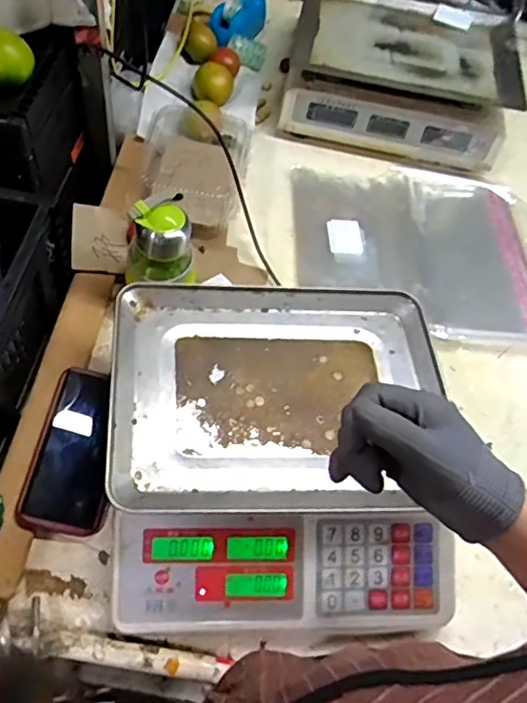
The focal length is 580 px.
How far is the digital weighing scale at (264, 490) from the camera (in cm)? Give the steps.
Edge pixels: (278, 288), (278, 630)
True size ≈ 33.7 cm
Size in pixels = 630 - 288 = 342 px
Depth = focal length × true size / size in pixels = 580 × 33.7 / 342 = 57.2 cm
